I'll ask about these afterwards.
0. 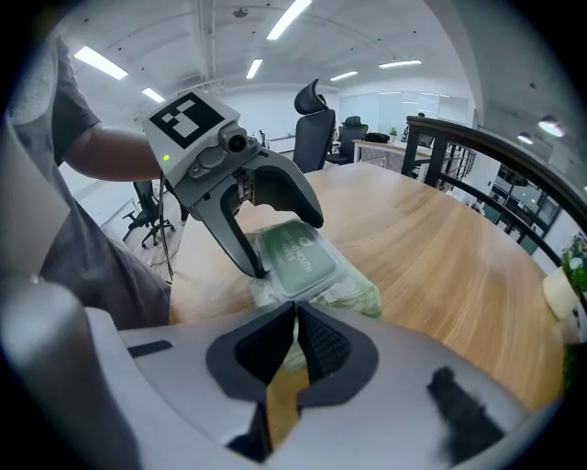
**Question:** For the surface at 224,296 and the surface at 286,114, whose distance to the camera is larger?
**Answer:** The surface at 286,114

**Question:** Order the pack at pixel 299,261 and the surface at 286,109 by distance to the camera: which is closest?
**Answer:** The pack at pixel 299,261

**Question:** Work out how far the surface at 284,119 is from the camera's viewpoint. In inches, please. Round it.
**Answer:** 171 inches

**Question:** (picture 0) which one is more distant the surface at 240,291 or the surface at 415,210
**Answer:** The surface at 415,210

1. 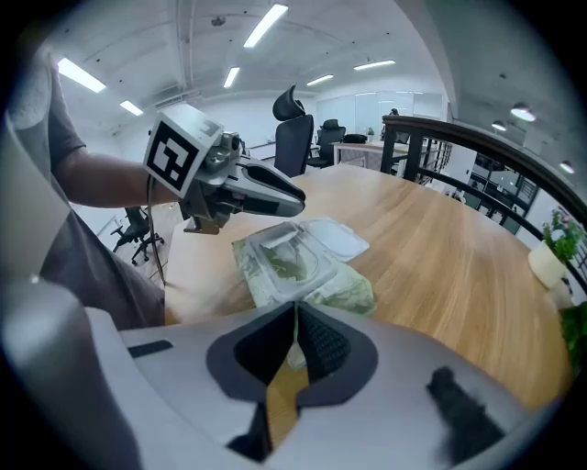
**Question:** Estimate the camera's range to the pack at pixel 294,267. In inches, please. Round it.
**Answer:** 5 inches

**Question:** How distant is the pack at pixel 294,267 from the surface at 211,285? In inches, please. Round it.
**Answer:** 6 inches

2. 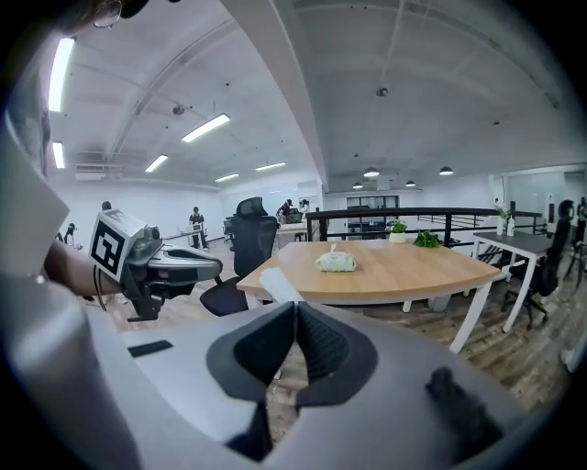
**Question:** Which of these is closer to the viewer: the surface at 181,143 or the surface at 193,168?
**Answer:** The surface at 181,143

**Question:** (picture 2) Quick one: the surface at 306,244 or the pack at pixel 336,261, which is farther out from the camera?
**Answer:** The surface at 306,244

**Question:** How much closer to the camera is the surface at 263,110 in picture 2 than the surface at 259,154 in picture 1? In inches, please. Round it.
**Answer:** 79 inches

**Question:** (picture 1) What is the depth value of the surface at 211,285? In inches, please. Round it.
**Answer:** 8 inches

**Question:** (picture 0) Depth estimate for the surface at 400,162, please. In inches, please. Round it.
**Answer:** 74 inches

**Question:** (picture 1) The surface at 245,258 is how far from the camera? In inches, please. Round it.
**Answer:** 6 inches

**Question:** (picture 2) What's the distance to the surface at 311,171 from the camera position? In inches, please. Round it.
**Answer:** 214 inches

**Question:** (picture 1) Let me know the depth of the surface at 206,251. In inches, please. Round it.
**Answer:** 10 inches

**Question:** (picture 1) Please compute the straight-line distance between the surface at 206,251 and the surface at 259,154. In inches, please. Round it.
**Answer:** 220 inches

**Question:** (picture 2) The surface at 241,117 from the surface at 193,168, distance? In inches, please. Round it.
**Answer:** 148 inches

